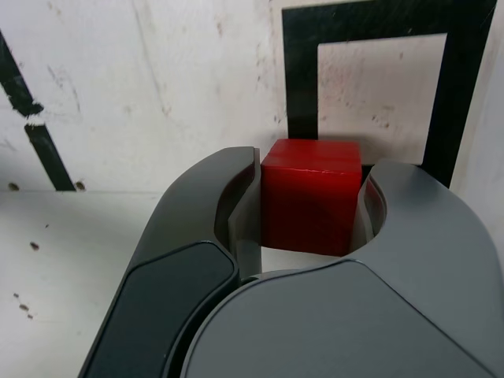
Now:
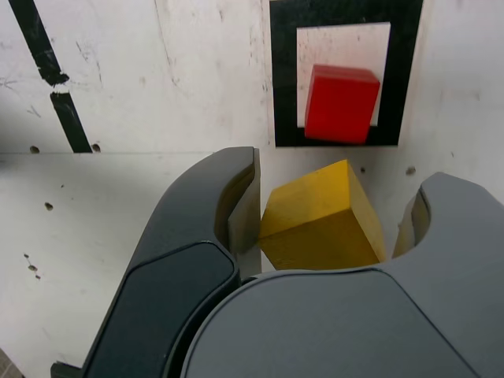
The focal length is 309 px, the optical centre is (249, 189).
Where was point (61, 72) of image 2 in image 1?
[34, 102]
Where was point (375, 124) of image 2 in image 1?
[419, 161]
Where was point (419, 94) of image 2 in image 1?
[482, 125]
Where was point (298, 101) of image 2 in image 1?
[320, 135]
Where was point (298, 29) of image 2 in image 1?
[320, 45]
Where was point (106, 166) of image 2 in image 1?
[93, 206]
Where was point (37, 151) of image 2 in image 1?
[16, 189]
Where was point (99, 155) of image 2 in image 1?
[84, 194]
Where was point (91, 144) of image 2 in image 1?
[74, 182]
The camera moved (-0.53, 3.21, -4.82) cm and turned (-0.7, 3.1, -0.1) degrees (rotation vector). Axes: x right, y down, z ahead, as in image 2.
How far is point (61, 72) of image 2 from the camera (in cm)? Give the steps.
In image 1: (34, 102)
Lens distortion: small
With the camera's turn undone = (34, 102) rotated by (0.7, -3.1, 0.1) degrees = (8, 94)
Parallax in x = 8 − 61 = -53 px
Pixels from centre = 8 − 249 = -241 px
Depth = (focal length × move right − pixels from centre × move ahead) / parallax = (309 × (-0.53) − (-241) × (-4.82)) / (-53) = (-163.77 − 1161.62) / (-53) = -1325.39 / (-53) = 25.0 cm
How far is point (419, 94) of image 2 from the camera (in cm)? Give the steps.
In image 1: (482, 125)
Lens distortion: small
With the camera's turn undone = (482, 125) rotated by (0.7, -3.1, 0.1) degrees = (457, 124)
Parallax in x = 457 − 419 = 38 px
Pixels from centre = 457 − 249 = 208 px
Depth = (focal length × move right − pixels from centre × move ahead) / parallax = (309 × (-0.53) − 208 × (-4.82)) / 38 = (-163.77 − (-1002.56)) / 38 = 838.79 / 38 = 22.1 cm
